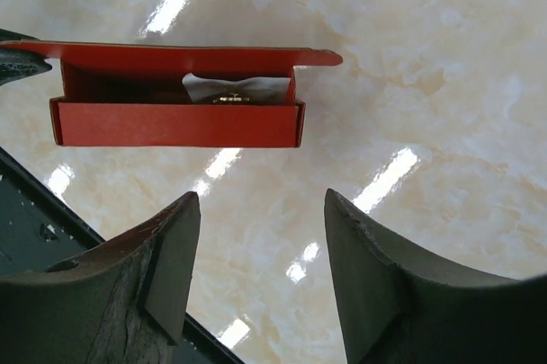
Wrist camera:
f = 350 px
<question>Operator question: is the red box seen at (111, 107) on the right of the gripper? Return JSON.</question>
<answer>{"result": false}</answer>
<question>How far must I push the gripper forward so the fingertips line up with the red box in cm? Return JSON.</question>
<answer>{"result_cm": 5.0}</answer>
